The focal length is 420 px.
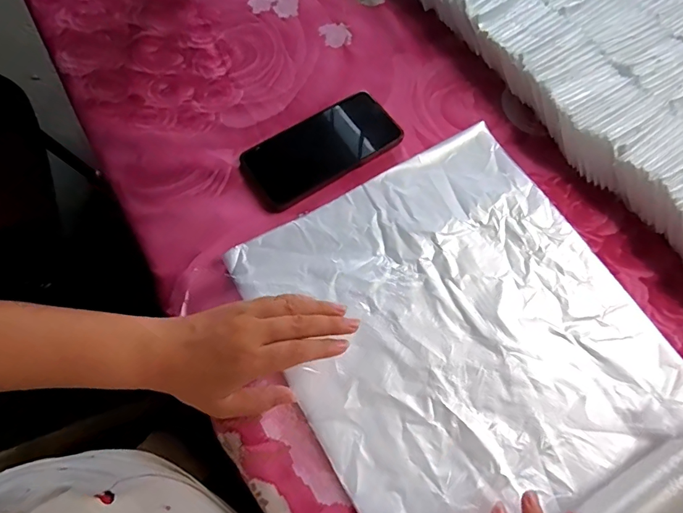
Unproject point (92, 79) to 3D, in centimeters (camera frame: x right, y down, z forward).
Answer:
(-27.7, -19.7, 46.5)

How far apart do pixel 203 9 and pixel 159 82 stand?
114mm

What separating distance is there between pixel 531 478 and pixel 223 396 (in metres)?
0.248

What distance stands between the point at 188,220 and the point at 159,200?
0.127ft

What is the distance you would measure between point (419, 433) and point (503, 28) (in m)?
0.429

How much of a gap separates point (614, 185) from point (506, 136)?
0.118 m

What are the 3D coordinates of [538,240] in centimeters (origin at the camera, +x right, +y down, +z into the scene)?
(19.0, -1.5, 40.2)

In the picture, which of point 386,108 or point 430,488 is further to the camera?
point 386,108

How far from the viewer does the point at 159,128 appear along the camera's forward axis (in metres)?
0.441

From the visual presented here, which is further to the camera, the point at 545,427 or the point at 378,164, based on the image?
the point at 378,164

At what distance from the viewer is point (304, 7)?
51.3cm

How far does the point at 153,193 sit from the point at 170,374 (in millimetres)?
206

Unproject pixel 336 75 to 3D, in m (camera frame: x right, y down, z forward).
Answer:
(-0.006, -0.208, 0.479)

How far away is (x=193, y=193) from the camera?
42.0cm

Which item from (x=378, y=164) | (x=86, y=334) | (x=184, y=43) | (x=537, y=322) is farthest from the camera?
(x=184, y=43)

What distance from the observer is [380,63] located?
48.4 centimetres

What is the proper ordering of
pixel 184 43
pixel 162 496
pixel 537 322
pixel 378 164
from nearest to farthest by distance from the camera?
1. pixel 162 496
2. pixel 537 322
3. pixel 378 164
4. pixel 184 43

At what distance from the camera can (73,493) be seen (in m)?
0.305

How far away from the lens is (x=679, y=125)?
40.8 centimetres

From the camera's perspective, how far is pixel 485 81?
0.483 meters

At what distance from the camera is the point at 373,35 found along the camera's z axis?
49.7cm

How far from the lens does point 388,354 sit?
1.181ft
